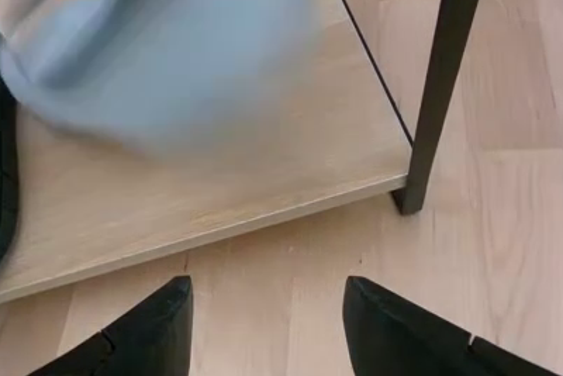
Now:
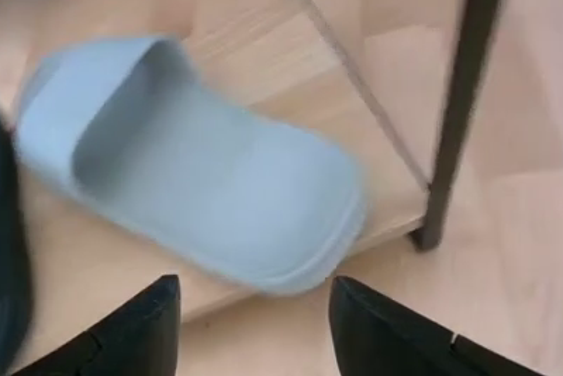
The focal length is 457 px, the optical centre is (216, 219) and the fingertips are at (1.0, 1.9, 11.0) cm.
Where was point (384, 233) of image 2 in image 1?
[367, 188]
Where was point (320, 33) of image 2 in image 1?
out of view
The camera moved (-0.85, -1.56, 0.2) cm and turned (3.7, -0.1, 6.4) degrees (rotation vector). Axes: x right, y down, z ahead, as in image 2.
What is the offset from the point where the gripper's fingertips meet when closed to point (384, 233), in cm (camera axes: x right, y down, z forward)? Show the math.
Same point in image 1: (367, 188)
Lens distortion: small
Without the rotation = (367, 188) rotated by (-3.7, 0.1, -6.4) degrees = (365, 201)
Shift in y = 201 - 233 = -32 px
Pixels from centre = 201 - 219 = -18 px
Depth = (focal length * move down - pixels from centre * move ahead) / shift = (457 * (-1.56) - (-18) * 0.2) / (-32) = (-712.92 - (-3.6)) / (-32) = -709.32 / (-32) = 22.2 cm
Right of the camera = (x - centre x) * depth / focal length = (384 - 216) * 22.2 / 457 = 8.2 cm
Down from the camera = (y - centre y) * depth / focal length = (233 - 219) * 22.2 / 457 = 0.7 cm
From the fingertips = (right, down, depth) - fingertips = (8.2, 0.7, 22.2) - (1.0, 1.9, 11.0) = (7.2, -1.2, 11.2) cm
Between the fingers? no
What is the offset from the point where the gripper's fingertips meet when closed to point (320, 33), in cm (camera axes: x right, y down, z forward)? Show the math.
Same point in image 1: out of view, so can't triangulate
Estimated depth ~ 30.0 cm
Right of the camera = (x - centre x) * depth / focal length = (320 - 216) * 30.0 / 457 = 6.8 cm
Down from the camera = (y - centre y) * depth / focal length = (33 - 219) * 30.0 / 457 = -12.2 cm
From the fingertips = (right, down, depth) - fingertips = (6.8, -12.2, 30.0) - (1.0, 1.9, 11.0) = (5.8, -14.1, 19.0) cm
Between the fingers? no
